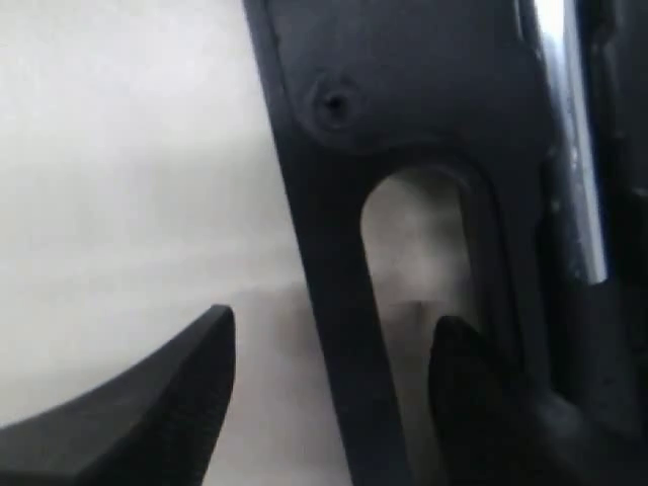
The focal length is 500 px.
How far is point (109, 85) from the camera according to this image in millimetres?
129

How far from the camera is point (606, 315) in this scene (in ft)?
0.342

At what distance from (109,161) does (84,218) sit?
0.056 feet

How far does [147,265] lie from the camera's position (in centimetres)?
13.7

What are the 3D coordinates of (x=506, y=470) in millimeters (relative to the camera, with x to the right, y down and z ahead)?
(27, 37, 75)

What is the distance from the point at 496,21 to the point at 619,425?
0.089m

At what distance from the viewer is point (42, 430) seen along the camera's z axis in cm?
6.3

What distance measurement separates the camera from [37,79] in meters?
0.130

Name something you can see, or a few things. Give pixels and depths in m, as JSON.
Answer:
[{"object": "steel shaft", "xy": [572, 152], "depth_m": 0.099}, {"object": "handle bar", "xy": [324, 254], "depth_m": 0.102}]

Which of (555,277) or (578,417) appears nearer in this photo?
(578,417)

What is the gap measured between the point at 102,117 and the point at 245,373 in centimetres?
7.9

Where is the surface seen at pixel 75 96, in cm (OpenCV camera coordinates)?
(-6.4, -3.3, 13.0)

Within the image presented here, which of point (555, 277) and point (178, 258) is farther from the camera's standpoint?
point (178, 258)

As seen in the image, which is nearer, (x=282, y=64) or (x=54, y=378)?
(x=282, y=64)

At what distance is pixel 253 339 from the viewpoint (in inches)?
5.53

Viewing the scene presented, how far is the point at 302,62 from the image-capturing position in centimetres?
9.5

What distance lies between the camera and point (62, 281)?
13.9 cm
